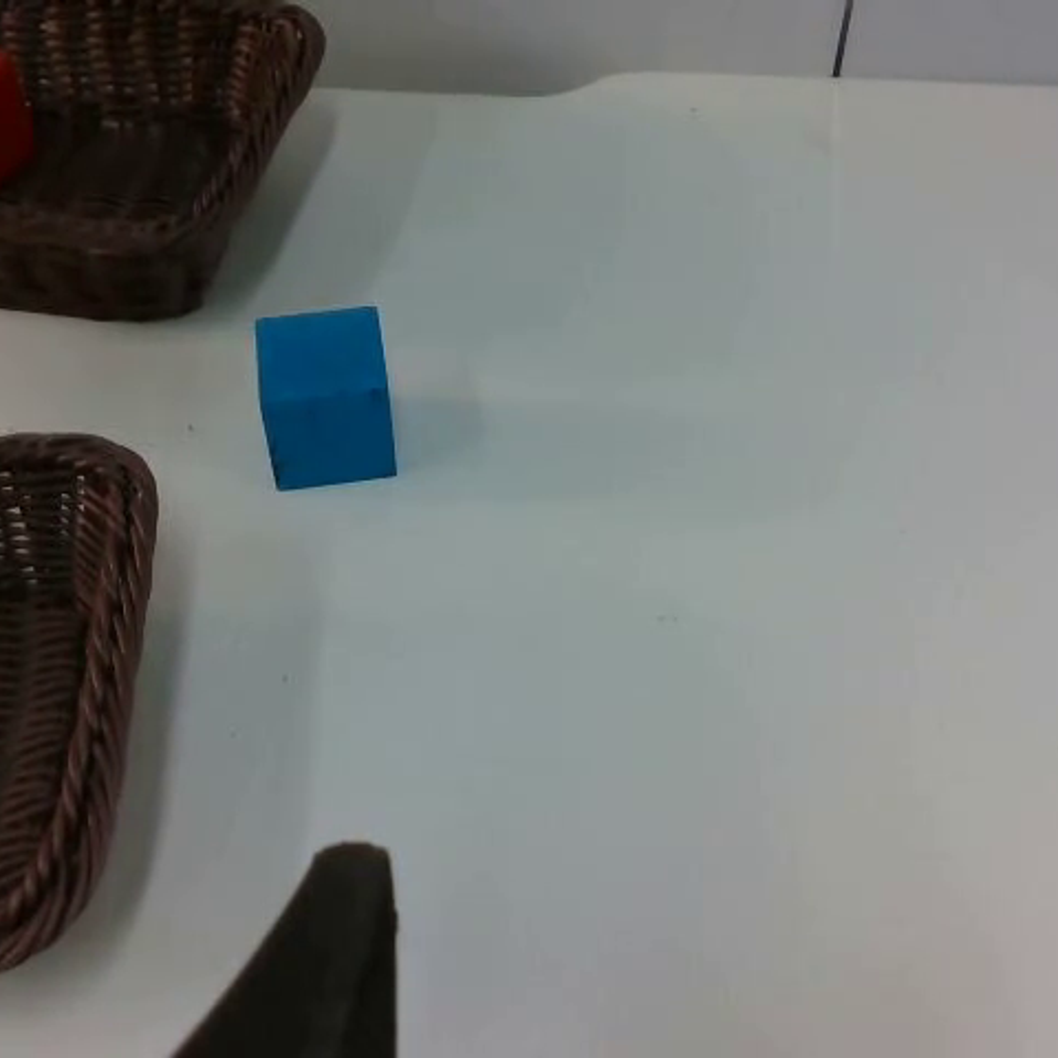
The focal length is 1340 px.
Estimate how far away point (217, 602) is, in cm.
49.9
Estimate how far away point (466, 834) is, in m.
0.432
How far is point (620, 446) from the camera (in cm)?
54.4
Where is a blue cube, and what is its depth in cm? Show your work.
Location: (327, 397)
Opposite edges: (314, 311), (335, 483)
Size in the image = √((335 − 314)² + (483 − 311)²) = 173 px
True size ≈ 6.8 cm
Distance = focal length × true size ÷ size in the image = 1340 × 6.8 ÷ 173 = 52.7 cm
